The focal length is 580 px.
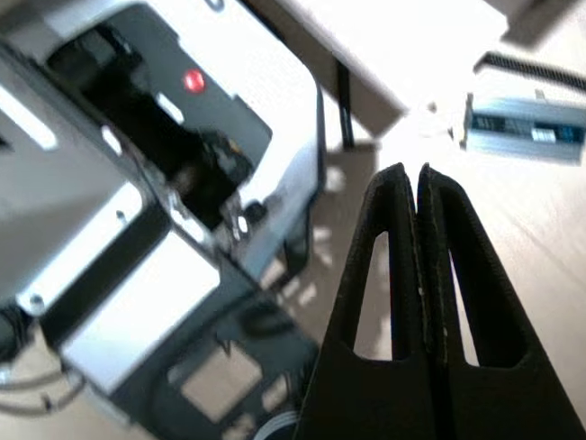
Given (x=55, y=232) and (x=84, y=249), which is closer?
(x=55, y=232)

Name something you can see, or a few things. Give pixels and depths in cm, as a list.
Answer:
- grey power adapter (526, 127): 103.4 cm

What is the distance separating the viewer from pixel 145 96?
878mm

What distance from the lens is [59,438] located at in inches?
47.54

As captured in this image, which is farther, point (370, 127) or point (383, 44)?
point (370, 127)

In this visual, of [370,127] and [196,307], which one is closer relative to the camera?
[196,307]

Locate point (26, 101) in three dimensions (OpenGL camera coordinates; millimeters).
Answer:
(-193, 88, -450)

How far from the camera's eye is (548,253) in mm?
1125

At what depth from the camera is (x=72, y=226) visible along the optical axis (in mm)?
436

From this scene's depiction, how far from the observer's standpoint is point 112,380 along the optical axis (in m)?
0.500

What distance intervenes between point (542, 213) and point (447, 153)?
0.227m

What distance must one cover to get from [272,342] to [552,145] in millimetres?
776

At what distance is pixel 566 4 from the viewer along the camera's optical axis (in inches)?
39.68

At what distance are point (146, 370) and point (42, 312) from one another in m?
0.096

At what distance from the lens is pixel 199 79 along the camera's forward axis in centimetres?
83.7

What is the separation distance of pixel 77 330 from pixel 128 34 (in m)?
0.496

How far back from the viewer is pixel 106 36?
86.8 centimetres

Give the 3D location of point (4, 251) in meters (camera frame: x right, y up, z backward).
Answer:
(-0.161, -0.017, -0.350)
